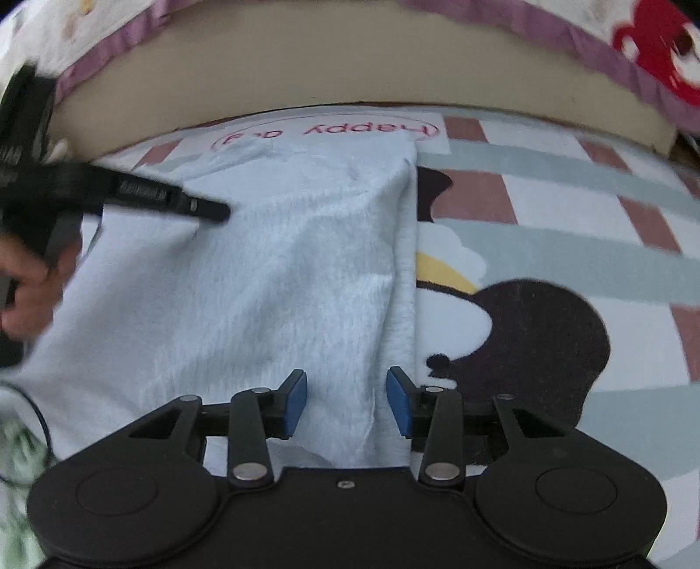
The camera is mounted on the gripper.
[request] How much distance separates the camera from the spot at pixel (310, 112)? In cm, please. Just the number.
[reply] 38.1
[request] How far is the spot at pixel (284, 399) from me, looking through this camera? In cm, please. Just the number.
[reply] 10.1
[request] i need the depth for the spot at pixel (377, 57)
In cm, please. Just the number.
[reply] 32.3
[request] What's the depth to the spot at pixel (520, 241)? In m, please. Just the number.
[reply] 0.210
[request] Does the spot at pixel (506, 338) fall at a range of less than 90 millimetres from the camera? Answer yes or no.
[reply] no
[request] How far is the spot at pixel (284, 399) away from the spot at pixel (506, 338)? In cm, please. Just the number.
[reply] 13.3
